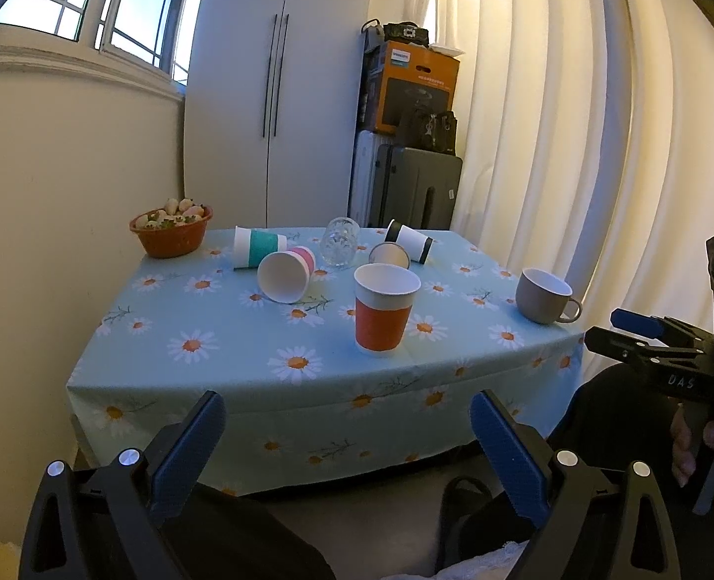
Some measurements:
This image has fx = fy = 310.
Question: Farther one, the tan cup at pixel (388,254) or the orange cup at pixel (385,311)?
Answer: the tan cup

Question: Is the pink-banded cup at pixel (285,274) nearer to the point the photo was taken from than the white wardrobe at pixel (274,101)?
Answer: yes

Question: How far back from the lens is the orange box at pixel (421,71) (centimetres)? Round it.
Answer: roughly 128 cm

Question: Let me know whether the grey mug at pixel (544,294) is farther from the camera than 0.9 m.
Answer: no

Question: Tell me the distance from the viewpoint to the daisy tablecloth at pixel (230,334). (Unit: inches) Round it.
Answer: roughly 14 in

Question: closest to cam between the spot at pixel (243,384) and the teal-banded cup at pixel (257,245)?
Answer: the spot at pixel (243,384)

